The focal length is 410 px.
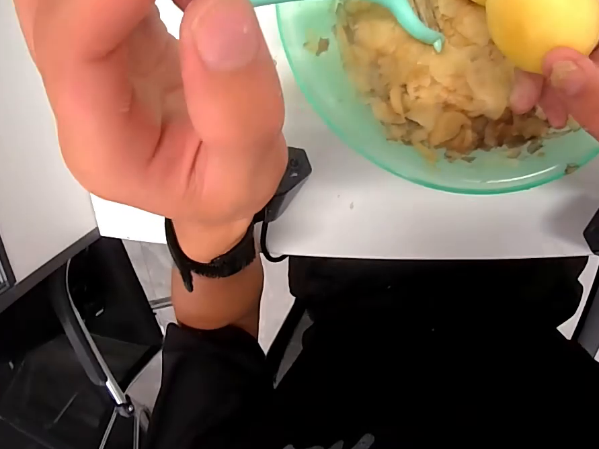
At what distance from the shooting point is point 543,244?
0.304 metres

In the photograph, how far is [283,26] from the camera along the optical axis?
0.213 metres

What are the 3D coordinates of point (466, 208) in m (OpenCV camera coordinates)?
(0.130, -0.010, 0.304)

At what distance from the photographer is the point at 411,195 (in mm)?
312

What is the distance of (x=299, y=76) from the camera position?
0.721ft

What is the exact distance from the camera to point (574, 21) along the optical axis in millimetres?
111

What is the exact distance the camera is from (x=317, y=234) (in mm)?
349

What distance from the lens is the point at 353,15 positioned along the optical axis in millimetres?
255

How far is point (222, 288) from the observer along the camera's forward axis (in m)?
0.324

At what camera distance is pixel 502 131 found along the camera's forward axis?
22.7 cm
